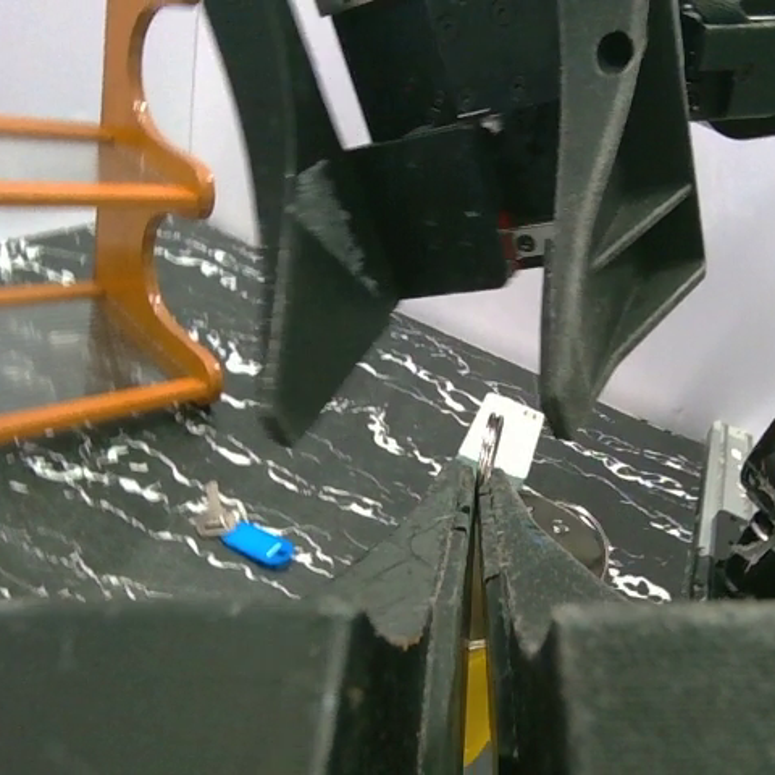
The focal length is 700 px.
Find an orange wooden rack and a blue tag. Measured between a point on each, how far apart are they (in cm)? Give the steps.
Orange wooden rack: at (154, 184), depth ≈ 47.8 cm
Blue tag: at (249, 540), depth ≈ 43.7 cm
Difference across the image ≈ 24.9 cm
Depth difference = 47.8 - 43.7 = 4.1 cm
Straight-line distance = √(difference across the image² + depth difference²) = √(24.9² + 4.1²) = 25.2 cm
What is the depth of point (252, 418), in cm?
55.3
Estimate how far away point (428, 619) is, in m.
0.067
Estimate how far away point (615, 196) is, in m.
0.158
